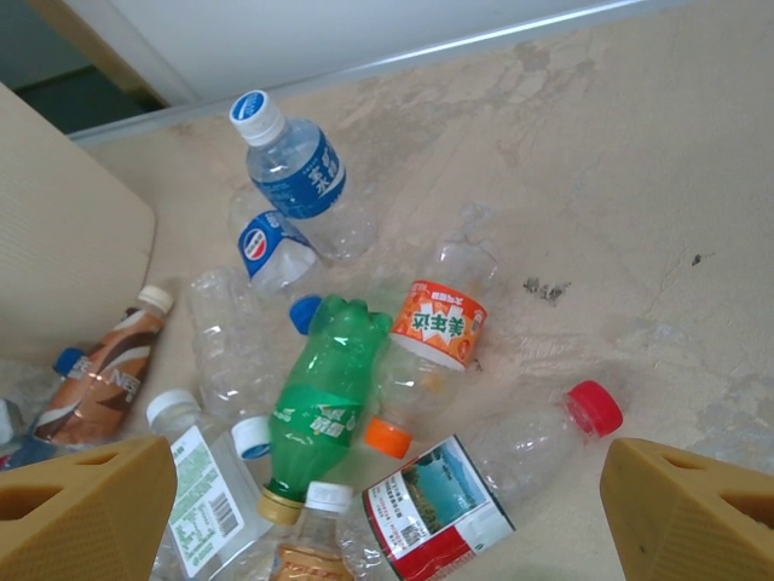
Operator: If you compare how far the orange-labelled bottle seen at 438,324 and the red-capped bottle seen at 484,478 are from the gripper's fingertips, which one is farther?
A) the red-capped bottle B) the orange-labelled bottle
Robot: B
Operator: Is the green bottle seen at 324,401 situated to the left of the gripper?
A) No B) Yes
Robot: B
